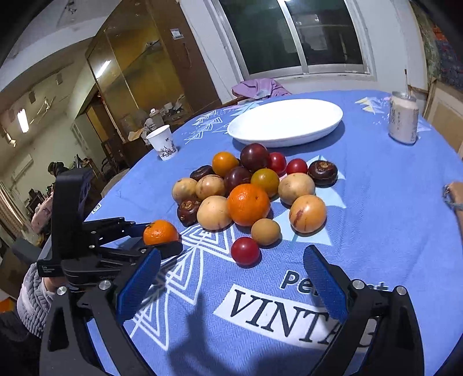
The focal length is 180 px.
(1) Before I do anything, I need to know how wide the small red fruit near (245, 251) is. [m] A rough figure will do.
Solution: 0.03 m
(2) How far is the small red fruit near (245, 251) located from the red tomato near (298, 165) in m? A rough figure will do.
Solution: 0.13 m
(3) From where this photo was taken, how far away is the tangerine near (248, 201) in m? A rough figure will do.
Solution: 0.18 m
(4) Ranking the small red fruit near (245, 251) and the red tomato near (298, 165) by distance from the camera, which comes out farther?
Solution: the red tomato
